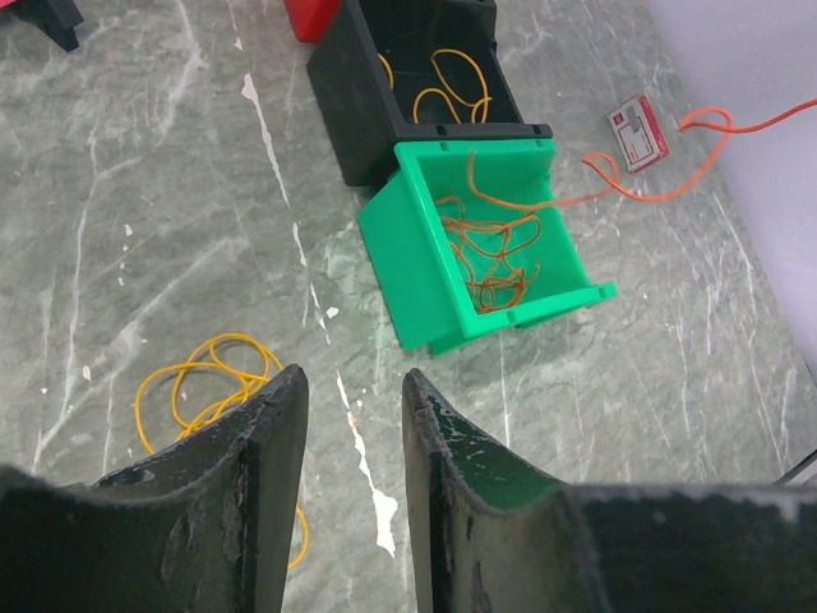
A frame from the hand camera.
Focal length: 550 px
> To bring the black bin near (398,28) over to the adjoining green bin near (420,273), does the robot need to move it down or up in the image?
down
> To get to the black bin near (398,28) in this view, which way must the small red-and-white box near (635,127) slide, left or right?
left
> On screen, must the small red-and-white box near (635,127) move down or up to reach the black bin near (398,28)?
up
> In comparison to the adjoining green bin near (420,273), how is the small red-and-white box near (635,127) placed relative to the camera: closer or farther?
farther
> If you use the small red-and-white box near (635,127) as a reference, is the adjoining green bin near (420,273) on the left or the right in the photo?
left
